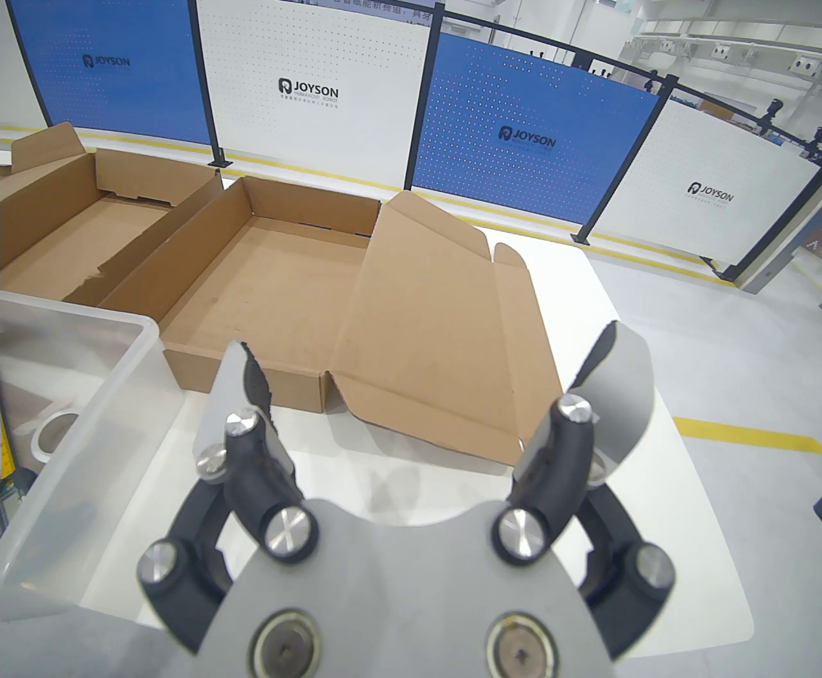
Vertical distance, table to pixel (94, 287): 0.054 m
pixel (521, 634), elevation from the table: 0.224 m
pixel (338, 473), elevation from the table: 0.000 m
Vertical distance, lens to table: 0.286 m
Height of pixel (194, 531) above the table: 0.194 m
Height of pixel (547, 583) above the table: 0.223 m
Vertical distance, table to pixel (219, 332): 0.000 m
